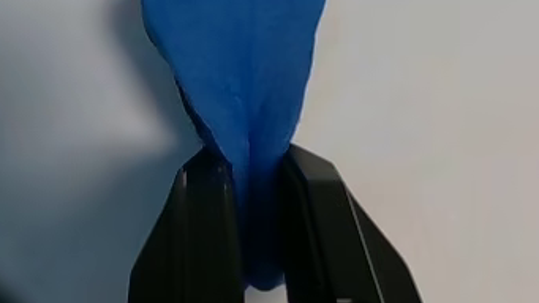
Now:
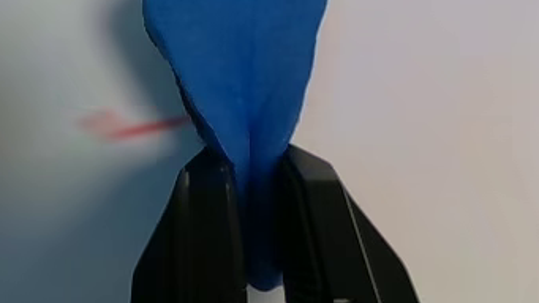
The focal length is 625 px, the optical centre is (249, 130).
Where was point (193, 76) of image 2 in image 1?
moved
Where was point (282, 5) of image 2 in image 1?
moved
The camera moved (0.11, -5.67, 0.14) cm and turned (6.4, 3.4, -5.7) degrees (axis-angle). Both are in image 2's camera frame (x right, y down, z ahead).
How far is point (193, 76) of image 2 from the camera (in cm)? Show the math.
Same point in image 1: it moved, so can't triangulate
Depth ≈ 12.9 cm
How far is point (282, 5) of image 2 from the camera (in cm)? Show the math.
Same point in image 1: it moved, so can't triangulate
Depth ≈ 13.7 cm
